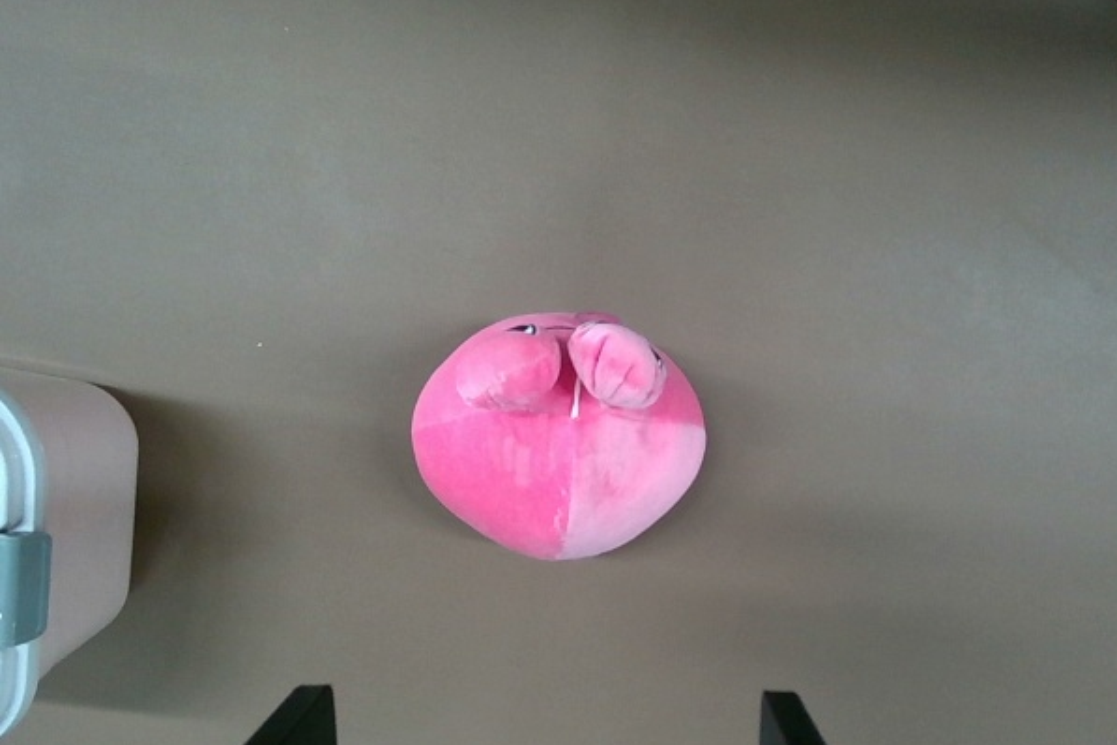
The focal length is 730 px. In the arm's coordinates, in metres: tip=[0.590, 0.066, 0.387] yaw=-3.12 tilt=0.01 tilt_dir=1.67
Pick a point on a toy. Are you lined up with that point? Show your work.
Toy: pixel (558, 433)
Where the gripper would land: (580, 488)
Gap right in the picture ≈ -0.012 m
Gap up in the picture ≈ 0.034 m
Picture right, in the arm's axes = (cos(yaw), sin(yaw)) = (cos(-3.12), sin(-3.12)) = (-1.000, -0.022)
Picture up, in the arm's axes = (-sin(yaw), cos(yaw)) = (0.022, -1.000)
Move = gap right × picture right + gap up × picture up = -0.012 × (-1.000, -0.022) + 0.034 × (0.022, -1.000) = (0.013, -0.034) m
New position = tip + move = (0.590, 0.066) + (0.013, -0.034) = (0.603, 0.032) m
Length of the move = √(0.013² + (-0.034)²) = 0.036 m
Lined up (within 0.02 m)? 0.036 ≥ 0.02, so no
